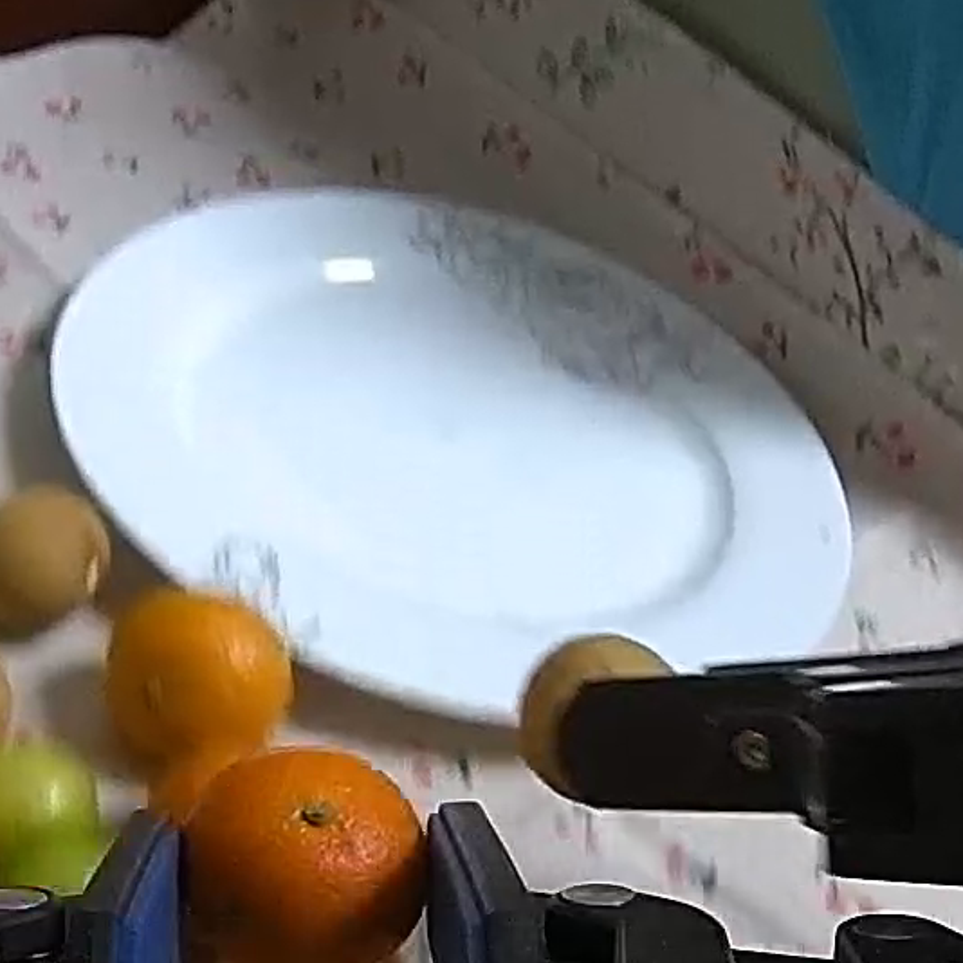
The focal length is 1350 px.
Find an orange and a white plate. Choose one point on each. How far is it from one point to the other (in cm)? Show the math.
Orange: pixel (298, 844), depth ≈ 13.9 cm
White plate: pixel (428, 430), depth ≈ 34.2 cm
Offset across the image ≈ 6.4 cm
Depth offset = 34.2 − 13.9 = 20.3 cm
Distance = √(offset across the image² + depth offset²) = √(6.4² + 20.3²) = 21.3 cm
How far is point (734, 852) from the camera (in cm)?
26.0
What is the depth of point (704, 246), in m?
0.395
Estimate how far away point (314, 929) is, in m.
0.138
